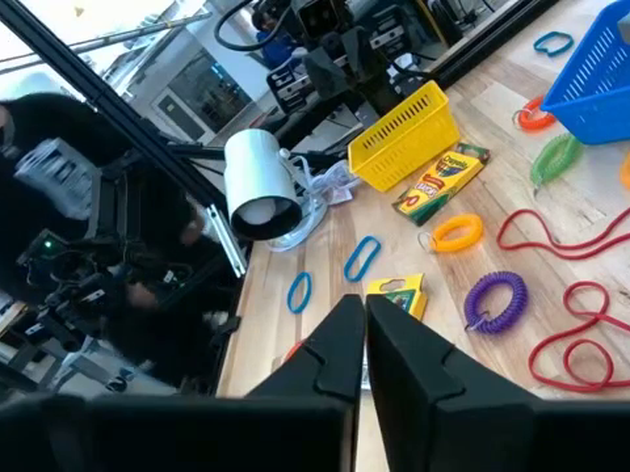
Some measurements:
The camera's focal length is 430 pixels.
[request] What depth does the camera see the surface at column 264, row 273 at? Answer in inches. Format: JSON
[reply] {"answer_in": 27.2}
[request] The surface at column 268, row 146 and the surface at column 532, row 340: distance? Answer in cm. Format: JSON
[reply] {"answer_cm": 49.6}
